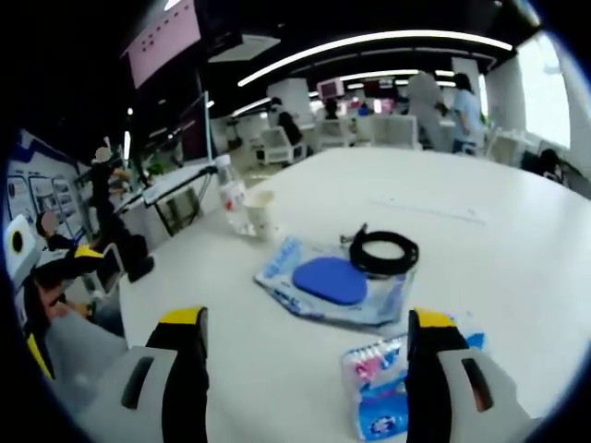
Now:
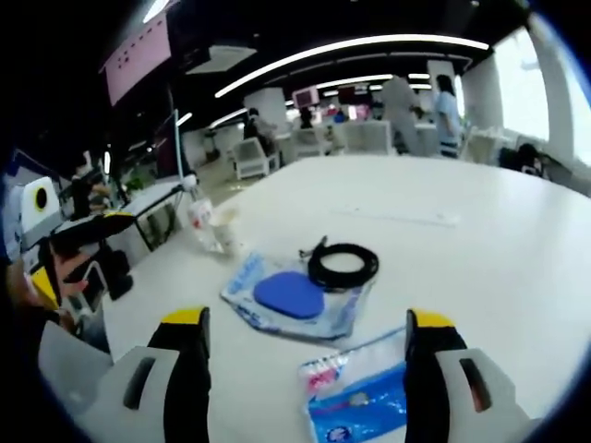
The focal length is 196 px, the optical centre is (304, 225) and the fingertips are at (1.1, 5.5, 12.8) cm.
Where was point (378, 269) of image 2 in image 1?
[418, 258]
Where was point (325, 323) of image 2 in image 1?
[370, 309]
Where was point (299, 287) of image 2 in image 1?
[341, 272]
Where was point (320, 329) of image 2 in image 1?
[366, 316]
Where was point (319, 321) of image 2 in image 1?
[363, 307]
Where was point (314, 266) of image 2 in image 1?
[356, 252]
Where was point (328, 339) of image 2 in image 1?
[374, 325]
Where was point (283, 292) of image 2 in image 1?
[325, 277]
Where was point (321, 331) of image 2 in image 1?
[367, 318]
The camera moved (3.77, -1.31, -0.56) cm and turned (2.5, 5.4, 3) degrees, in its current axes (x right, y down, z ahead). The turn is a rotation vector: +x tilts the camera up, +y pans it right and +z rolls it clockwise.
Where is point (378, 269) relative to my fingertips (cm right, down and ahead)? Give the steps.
Match in image 1: (418, 258)
Lens distortion: too large to triangulate
Depth ~ 26.9 cm
Right of the camera ~ 10.8 cm
Down from the camera ~ 6.4 cm
From the fingertips = (right, down, depth) - fingertips = (10.8, 6.4, 26.9) - (1.1, 5.5, 12.8) = (9.7, 0.9, 14.1) cm
Is that point where the fingertips would close? no
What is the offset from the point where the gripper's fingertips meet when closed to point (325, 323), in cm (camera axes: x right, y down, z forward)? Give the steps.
Match in image 1: (370, 309)
Lens distortion: too large to triangulate
Depth ~ 21.0 cm
Right of the camera ~ 2.5 cm
Down from the camera ~ 11.5 cm
From the fingertips = (right, down, depth) - fingertips = (2.5, 11.5, 21.0) - (1.1, 5.5, 12.8) = (1.4, 6.0, 8.2) cm
Is that point where the fingertips would close? no
